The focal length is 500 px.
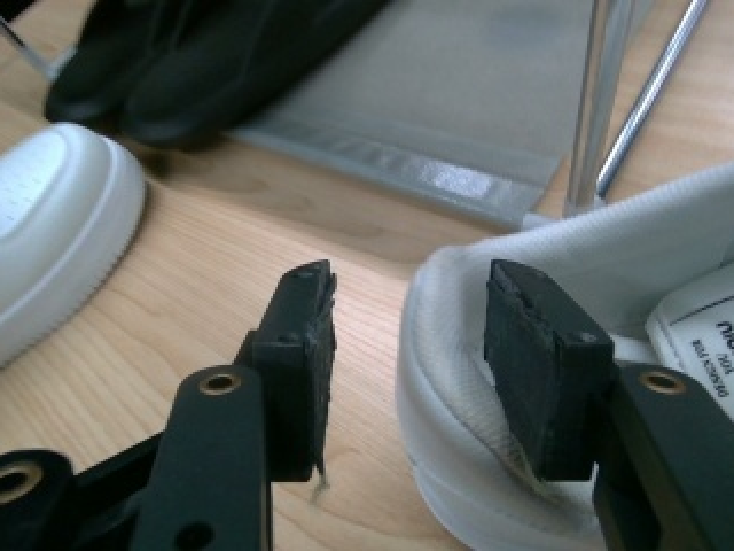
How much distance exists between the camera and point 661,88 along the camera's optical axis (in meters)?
0.25

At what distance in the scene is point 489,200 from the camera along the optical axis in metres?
0.24

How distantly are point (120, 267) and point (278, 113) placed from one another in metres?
0.14

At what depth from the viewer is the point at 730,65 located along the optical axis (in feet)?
0.81

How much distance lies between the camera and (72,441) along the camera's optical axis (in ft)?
0.80

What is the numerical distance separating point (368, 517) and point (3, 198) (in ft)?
0.80

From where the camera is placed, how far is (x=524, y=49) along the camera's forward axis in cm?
29.0

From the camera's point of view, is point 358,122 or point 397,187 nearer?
point 397,187

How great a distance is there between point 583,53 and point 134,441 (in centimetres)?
30.9

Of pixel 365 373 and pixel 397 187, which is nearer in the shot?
pixel 365 373

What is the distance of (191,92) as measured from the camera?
0.30 m

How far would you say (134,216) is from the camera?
299 millimetres

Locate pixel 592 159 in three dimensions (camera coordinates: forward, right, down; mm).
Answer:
(175, 80, -41)

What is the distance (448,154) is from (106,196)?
0.635 feet

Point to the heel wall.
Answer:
(448, 334)

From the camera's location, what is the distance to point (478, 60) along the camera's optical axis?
0.30 metres

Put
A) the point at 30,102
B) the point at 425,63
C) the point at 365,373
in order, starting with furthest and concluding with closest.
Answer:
the point at 30,102 → the point at 425,63 → the point at 365,373

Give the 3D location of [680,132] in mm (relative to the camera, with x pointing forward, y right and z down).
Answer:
(236, 150, -69)
